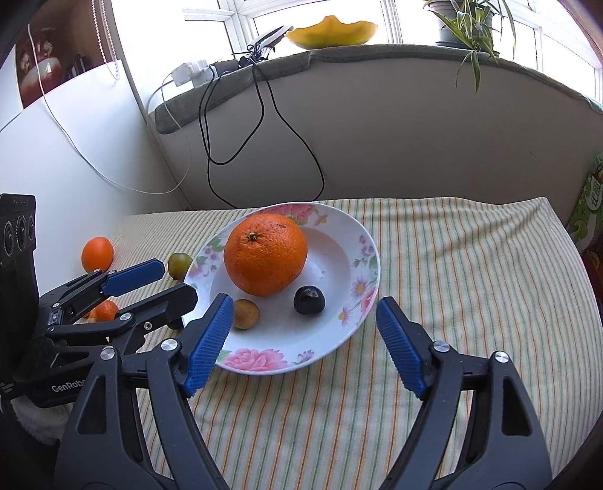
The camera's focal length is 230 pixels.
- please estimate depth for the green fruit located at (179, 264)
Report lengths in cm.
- Estimated at 23.8 cm.
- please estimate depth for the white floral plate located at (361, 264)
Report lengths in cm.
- Estimated at 18.3 cm.
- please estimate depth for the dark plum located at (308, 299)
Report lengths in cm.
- Estimated at 17.1 cm.
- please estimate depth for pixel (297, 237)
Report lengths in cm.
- Estimated at 18.5 cm.
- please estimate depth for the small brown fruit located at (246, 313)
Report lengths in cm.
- Estimated at 17.4 cm.
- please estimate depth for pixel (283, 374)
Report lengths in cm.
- Estimated at 15.4 cm.
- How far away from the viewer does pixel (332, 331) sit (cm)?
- Depth: 14.7 cm.
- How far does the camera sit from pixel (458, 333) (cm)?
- About 13.9 cm.
